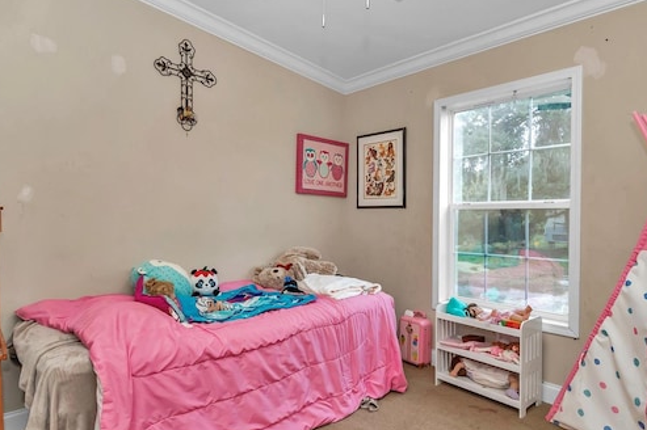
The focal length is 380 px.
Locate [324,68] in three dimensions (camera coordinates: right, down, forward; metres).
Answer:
(0.01, -1.32, 3.50)

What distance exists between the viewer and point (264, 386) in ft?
6.25

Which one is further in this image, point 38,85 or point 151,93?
point 151,93

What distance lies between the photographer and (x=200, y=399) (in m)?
1.67

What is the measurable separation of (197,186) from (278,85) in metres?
1.15

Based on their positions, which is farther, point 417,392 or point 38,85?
point 417,392

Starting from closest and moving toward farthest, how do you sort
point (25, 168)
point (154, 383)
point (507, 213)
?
point (154, 383), point (25, 168), point (507, 213)

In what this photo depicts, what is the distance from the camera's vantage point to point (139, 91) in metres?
2.41

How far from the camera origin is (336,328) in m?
2.30

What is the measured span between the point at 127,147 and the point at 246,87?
1038mm

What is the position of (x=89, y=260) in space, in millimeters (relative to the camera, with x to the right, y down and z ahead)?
(-1358, 266, 2185)

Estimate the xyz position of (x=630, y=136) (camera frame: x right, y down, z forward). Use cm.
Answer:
(177, -45, 222)

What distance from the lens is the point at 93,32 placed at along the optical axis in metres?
2.23

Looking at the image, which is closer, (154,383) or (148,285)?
(154,383)

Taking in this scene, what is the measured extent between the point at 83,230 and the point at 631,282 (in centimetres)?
294

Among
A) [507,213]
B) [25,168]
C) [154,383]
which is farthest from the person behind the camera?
[507,213]

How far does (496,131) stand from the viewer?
113 inches

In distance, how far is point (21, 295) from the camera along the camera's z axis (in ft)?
6.44

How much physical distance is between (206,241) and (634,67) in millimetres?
2872

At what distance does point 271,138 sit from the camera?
315 centimetres

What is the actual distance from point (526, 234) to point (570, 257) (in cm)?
33

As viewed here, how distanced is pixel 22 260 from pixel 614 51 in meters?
3.52

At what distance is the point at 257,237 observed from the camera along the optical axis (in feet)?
10.0
